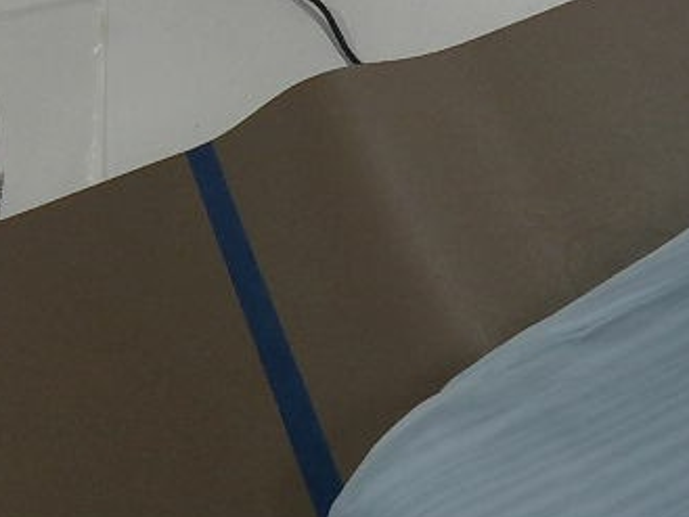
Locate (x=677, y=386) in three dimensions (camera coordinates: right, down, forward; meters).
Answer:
(0.095, 0.036, 0.271)

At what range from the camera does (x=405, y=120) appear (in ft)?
1.140

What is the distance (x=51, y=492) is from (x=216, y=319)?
7.2cm

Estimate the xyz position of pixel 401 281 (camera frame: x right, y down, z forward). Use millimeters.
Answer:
(18, 7, 314)

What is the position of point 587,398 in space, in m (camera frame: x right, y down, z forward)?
(0.068, 0.039, 0.268)

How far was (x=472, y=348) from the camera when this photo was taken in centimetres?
29.9

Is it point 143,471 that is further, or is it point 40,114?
point 40,114

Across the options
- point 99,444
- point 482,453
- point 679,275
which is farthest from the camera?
point 99,444

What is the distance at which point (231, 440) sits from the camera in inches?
11.63

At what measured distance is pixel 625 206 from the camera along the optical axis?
31.6cm

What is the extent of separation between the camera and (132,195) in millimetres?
352

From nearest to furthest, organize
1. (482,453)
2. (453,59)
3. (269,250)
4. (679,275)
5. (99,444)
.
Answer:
(482,453) < (679,275) < (99,444) < (269,250) < (453,59)

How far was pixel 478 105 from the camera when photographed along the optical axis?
347mm

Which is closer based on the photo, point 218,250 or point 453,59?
point 218,250

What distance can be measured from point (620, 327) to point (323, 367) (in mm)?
91

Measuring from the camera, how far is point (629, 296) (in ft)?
0.922

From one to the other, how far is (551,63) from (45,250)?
0.192 metres

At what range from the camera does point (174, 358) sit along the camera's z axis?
0.314 meters

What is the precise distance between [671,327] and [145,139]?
0.314 meters

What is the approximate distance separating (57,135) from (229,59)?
3.85 inches

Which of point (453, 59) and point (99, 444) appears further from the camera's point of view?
point (453, 59)

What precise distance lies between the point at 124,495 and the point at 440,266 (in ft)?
0.392

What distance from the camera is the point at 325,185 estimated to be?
338mm
